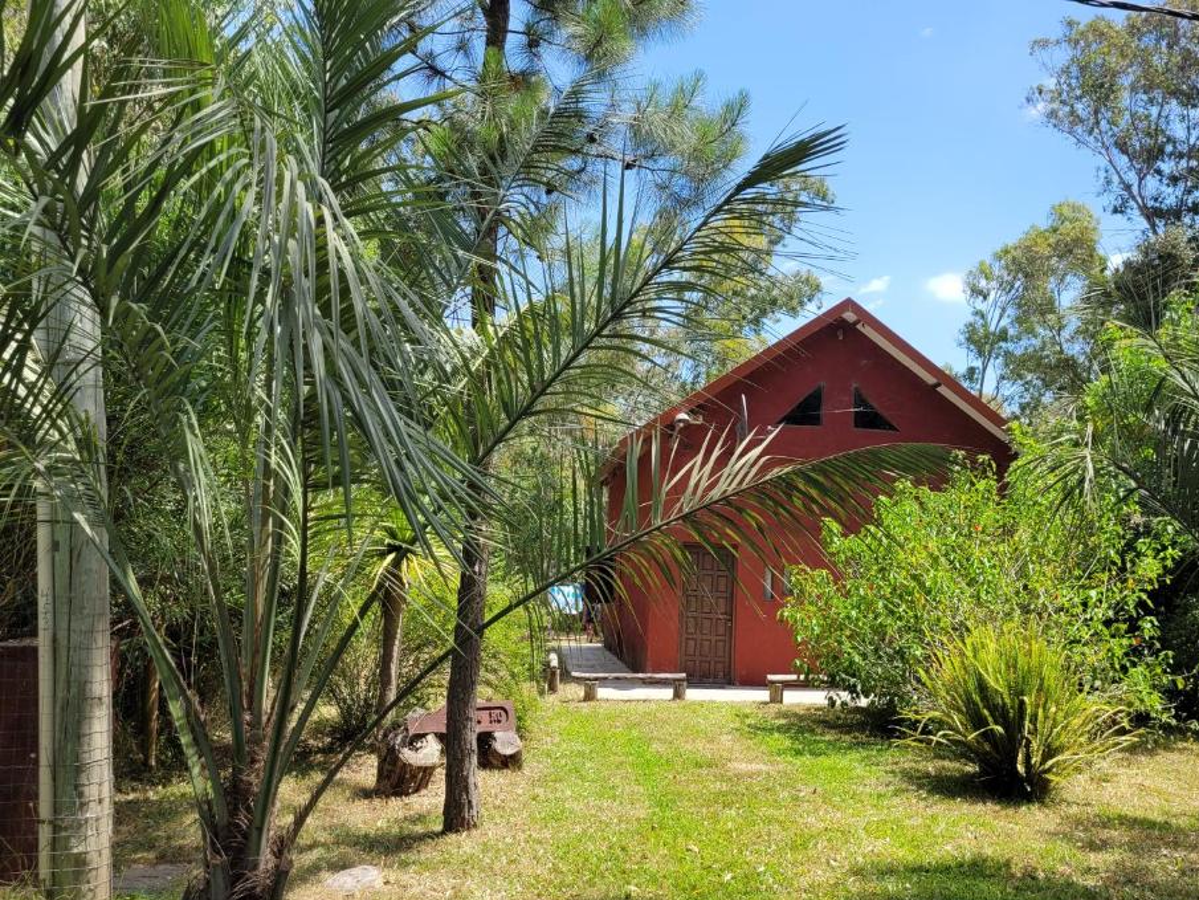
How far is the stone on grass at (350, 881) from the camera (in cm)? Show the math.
Edge pixels: (324, 885), (382, 874)
Actual size ≈ 36.5 cm
Apparent size = √((382 − 324)² + (885 − 874)²) = 59 px
Focal length ≈ 980 px
Depth = focal length × actual size / apparent size = 980 × 36.5 / 59 = 606.3 cm
